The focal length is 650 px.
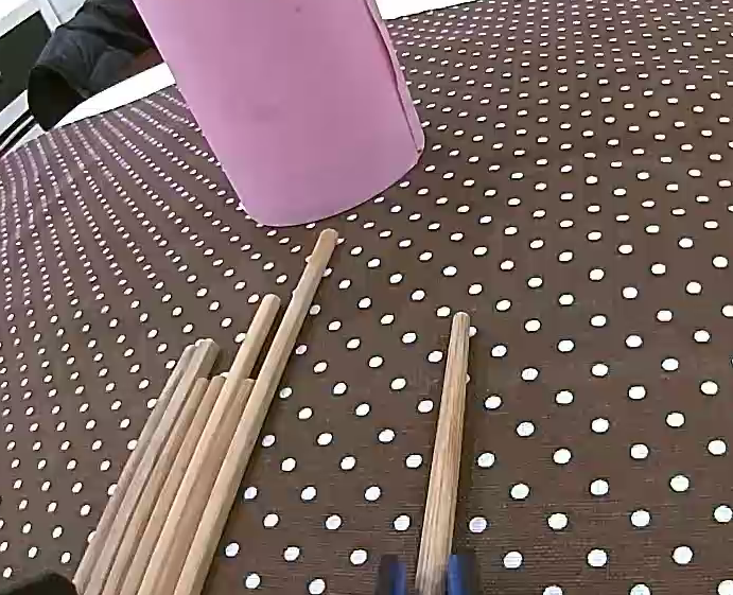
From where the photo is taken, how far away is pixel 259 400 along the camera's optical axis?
0.178 metres

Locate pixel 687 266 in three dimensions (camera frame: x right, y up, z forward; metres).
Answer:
(0.086, 0.011, 0.163)

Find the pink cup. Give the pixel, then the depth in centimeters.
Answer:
(280,75), 21.3 centimeters

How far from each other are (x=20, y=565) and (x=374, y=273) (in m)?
0.147

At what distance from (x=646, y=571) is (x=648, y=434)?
0.033 meters

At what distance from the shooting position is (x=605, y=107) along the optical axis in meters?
0.241

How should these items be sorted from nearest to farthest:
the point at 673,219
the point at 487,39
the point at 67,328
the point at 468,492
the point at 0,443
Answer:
the point at 468,492, the point at 673,219, the point at 0,443, the point at 67,328, the point at 487,39

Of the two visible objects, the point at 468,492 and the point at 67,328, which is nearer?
the point at 468,492

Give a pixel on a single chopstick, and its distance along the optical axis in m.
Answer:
(444, 447), 0.145 m

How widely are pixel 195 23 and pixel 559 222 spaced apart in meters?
0.135

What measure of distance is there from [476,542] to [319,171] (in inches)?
5.96

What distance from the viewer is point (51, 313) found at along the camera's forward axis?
280 millimetres

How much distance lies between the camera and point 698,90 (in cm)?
23.0

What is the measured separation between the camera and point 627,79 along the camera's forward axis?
253mm

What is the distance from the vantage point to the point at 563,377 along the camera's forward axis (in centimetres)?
15.1

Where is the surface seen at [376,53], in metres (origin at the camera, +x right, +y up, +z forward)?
(0.002, 0.089, 0.227)

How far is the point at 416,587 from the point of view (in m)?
0.123

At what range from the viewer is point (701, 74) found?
0.240m

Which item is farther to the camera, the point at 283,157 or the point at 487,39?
the point at 487,39
